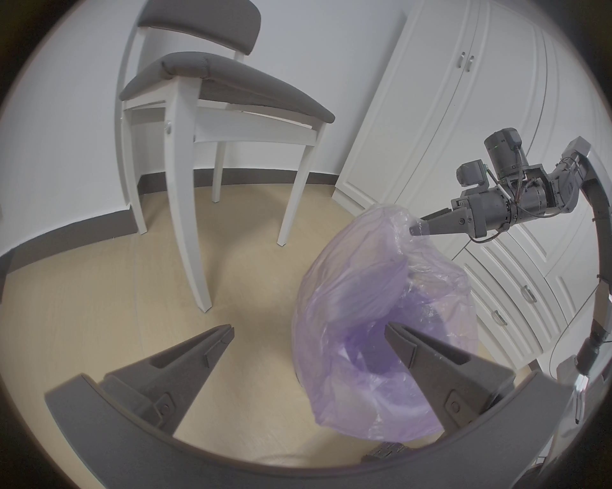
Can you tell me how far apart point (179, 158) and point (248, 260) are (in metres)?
0.389

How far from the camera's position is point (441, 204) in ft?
1.995

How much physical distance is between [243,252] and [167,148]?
0.408 meters

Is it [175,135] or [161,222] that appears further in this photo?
[161,222]

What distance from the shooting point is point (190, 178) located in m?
0.157

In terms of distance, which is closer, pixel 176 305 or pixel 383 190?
pixel 176 305

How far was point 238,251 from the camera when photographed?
0.506m

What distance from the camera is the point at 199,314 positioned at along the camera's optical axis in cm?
32.4

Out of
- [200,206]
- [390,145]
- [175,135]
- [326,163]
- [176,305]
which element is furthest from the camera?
[326,163]

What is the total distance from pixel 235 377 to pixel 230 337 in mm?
288

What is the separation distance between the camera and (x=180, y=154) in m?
0.130

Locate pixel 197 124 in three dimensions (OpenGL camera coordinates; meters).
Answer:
(-0.111, 0.125, -0.127)

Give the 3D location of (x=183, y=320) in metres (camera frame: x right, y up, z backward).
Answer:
(-0.274, -0.170, -0.299)

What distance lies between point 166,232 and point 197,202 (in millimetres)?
222

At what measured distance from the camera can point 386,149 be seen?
28.90 inches

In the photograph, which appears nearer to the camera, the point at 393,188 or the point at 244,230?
the point at 244,230

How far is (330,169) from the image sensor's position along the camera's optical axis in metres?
1.201

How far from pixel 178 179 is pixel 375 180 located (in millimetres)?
906

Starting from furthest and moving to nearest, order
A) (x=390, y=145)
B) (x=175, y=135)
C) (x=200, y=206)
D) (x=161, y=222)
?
(x=390, y=145), (x=200, y=206), (x=161, y=222), (x=175, y=135)

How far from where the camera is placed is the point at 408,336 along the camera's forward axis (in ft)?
0.222

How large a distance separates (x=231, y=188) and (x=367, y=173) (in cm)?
74.6

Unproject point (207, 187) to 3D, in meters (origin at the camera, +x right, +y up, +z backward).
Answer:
(-0.483, 0.288, -0.721)

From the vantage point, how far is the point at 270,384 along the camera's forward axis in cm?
27.0
